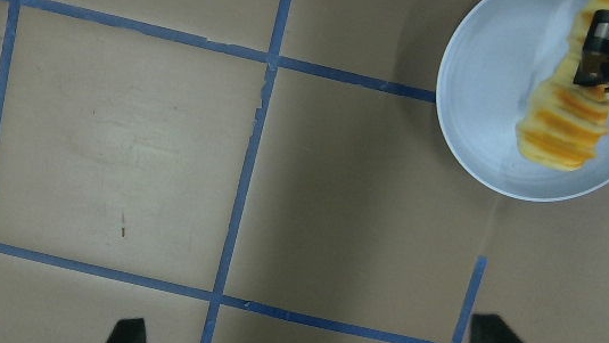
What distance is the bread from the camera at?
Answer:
Estimated at 414mm.
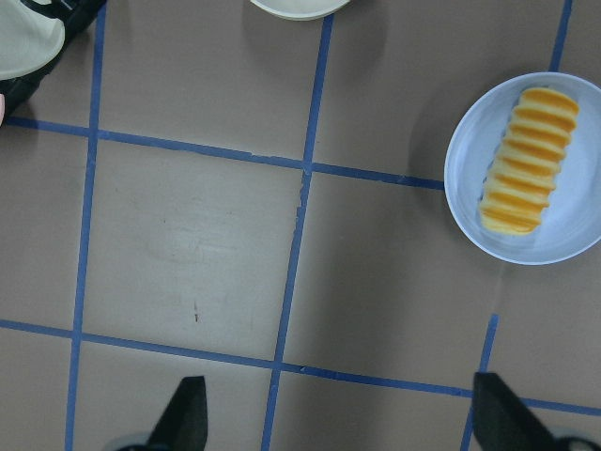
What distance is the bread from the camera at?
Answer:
Estimated at 437mm.
